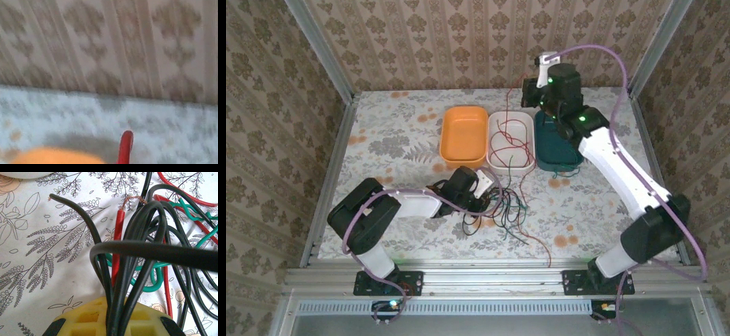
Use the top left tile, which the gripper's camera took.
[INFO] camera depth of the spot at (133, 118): 0.554 metres
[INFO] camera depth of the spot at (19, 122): 0.606 metres
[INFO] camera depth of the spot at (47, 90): 0.654 metres
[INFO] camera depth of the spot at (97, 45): 0.539 metres
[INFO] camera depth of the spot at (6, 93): 0.671 metres
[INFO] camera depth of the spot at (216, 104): 0.550 metres
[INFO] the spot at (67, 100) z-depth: 0.618 metres
